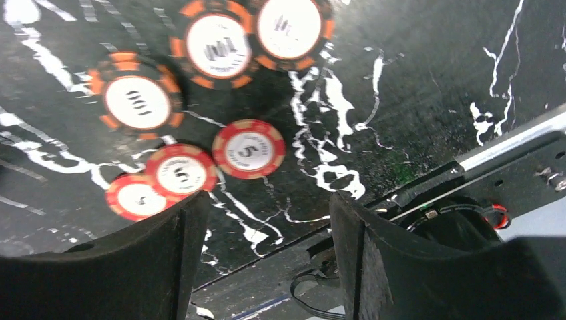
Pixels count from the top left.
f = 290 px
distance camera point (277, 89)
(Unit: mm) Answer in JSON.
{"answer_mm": 147}
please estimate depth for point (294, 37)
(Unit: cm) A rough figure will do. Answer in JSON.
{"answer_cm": 13}
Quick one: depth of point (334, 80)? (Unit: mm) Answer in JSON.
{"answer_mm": 148}
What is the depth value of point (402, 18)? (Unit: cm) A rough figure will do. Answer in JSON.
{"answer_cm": 13}
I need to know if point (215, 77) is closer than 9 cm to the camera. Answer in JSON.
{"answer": false}
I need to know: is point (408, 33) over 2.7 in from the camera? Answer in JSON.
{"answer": true}
